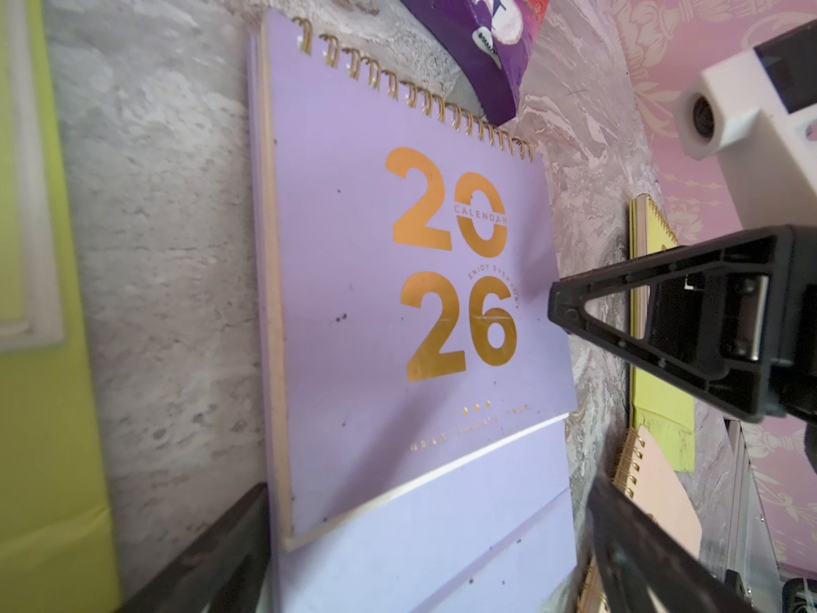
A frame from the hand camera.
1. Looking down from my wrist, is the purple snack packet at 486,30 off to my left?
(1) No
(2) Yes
(1) No
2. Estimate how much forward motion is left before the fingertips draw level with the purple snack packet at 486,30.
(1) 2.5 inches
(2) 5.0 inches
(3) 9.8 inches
(2) 5.0 inches
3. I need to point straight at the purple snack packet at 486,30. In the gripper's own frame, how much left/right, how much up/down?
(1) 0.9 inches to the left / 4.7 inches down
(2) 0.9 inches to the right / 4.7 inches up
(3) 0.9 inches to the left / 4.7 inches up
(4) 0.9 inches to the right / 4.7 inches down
(2) 0.9 inches to the right / 4.7 inches up
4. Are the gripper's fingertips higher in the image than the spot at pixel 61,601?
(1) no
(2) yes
(2) yes
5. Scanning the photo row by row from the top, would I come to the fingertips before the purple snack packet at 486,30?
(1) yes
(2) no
(2) no
